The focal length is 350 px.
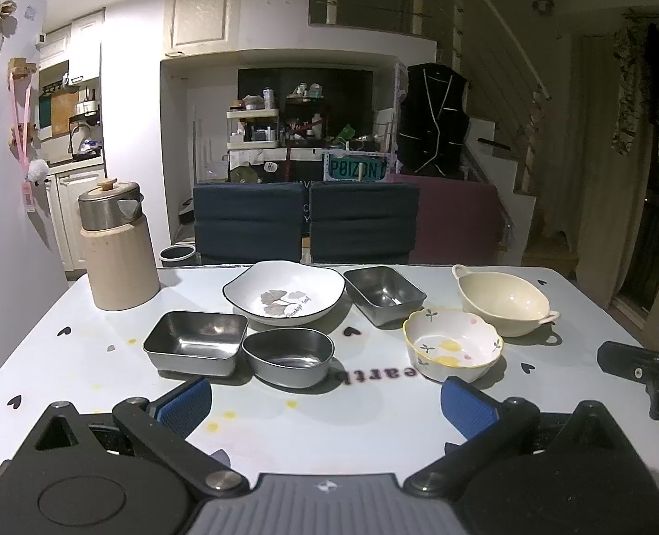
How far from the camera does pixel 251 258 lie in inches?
42.73

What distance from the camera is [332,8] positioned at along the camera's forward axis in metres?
1.541

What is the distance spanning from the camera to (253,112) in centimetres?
187.5

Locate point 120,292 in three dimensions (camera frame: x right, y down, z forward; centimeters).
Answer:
(-35.7, 3.6, 52.1)

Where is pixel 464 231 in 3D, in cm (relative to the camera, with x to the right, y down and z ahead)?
(80.1, -22.3, 197.1)

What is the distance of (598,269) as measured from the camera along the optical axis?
206.9 cm

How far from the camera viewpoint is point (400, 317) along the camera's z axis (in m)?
0.516

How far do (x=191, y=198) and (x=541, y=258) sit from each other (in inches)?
102.82

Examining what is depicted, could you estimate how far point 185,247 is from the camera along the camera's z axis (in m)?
2.040

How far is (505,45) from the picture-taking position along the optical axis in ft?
5.424

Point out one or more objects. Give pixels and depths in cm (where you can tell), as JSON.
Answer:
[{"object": "maroon chair", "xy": [458, 219], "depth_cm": 193.3}, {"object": "wooden-cased steel kettle", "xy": [118, 247], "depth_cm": 49.6}, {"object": "oval steel bowl", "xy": [288, 357]}, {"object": "cream two-handled bowl", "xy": [504, 302], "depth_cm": 56.3}, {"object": "square steel dish", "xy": [196, 343], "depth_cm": 45.9}, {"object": "white table", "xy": [309, 433], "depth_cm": 33.0}]

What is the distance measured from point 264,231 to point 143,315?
22.25 inches

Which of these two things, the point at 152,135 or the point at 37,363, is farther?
the point at 152,135

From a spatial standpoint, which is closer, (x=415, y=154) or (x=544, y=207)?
(x=415, y=154)

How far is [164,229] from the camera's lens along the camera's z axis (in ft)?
6.601

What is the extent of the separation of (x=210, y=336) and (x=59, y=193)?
225.5cm

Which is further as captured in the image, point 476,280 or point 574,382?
point 476,280

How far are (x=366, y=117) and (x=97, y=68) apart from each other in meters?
1.791
